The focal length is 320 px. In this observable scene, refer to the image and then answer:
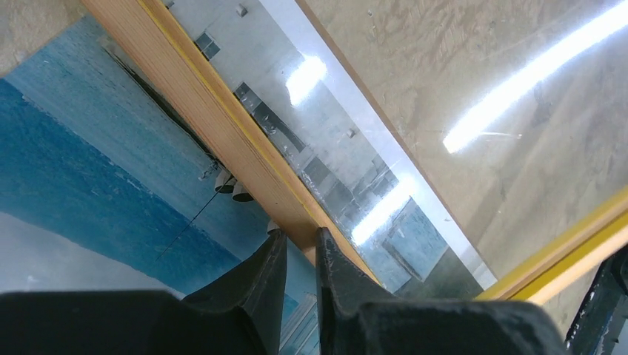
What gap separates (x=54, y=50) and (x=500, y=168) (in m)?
0.286

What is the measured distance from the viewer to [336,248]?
115mm

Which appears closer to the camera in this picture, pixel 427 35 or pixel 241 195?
pixel 241 195

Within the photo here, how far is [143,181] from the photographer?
13.1cm

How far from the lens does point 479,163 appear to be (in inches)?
9.60

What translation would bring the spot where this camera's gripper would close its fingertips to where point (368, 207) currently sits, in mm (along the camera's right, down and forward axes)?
(37, -9, 42)

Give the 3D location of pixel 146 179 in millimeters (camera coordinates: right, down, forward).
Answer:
(-72, -1, 132)

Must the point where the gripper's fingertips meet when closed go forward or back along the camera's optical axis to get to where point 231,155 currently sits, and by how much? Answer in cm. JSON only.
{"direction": "back", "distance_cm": 1.8}

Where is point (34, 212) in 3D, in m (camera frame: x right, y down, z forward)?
(-0.104, 0.012, 0.115)

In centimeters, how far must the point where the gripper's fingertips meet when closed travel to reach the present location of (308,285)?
4.4

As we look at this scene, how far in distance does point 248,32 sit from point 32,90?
0.084m

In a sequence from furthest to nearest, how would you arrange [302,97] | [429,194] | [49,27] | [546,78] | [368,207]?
[546,78]
[429,194]
[368,207]
[302,97]
[49,27]

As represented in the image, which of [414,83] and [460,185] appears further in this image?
[460,185]

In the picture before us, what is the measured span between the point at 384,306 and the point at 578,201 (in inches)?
16.06

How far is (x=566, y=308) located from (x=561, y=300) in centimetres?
1.6

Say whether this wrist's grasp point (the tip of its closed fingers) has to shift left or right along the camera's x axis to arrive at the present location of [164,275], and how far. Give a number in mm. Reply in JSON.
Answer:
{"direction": "left", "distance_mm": 60}

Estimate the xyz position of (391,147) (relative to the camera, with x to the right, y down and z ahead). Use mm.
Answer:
(44, -20, 194)

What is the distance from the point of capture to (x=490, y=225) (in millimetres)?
261

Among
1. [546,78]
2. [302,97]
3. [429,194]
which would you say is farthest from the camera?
[546,78]

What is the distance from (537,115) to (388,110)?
0.560 feet

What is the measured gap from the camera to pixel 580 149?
0.324 metres

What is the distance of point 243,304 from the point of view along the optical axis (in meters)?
0.062

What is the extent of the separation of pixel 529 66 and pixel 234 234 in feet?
0.885

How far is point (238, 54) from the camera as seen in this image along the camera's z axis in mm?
143

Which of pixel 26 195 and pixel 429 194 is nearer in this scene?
pixel 26 195

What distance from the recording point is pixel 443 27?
0.208 m

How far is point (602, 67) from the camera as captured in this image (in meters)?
0.323
